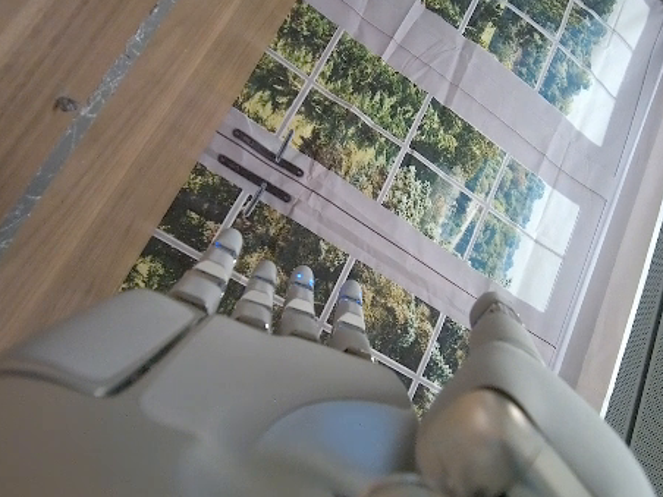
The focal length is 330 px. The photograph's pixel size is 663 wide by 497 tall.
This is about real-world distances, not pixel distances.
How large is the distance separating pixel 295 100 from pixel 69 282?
39.6cm

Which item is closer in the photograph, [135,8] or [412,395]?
[135,8]

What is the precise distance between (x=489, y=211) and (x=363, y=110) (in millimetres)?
300

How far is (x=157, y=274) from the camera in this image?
0.492 m

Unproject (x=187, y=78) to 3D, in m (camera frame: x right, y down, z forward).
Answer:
(-0.150, -0.165, 0.360)

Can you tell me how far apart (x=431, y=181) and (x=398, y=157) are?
76mm

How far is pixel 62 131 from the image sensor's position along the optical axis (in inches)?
9.36

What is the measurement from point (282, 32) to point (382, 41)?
0.598 ft

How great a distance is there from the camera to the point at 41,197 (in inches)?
9.86

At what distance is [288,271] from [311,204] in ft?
0.359

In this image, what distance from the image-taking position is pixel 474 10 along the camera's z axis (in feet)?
2.167

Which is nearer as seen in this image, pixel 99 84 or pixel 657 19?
pixel 99 84

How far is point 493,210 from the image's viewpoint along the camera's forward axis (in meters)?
0.621

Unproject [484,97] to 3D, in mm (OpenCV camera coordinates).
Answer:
(308, -279, 641)

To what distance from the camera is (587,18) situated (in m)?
0.714

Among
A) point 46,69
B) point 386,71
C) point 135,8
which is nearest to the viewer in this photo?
point 46,69

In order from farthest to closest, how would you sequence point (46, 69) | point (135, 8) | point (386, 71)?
point (386, 71)
point (135, 8)
point (46, 69)

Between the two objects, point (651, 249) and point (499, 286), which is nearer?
point (499, 286)

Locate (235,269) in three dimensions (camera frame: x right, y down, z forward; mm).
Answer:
(-146, 30, 513)

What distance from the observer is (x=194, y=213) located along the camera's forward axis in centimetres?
50.9

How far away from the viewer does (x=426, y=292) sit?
576 millimetres

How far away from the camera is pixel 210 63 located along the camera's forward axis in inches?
15.52

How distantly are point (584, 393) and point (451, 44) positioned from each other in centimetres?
70.1
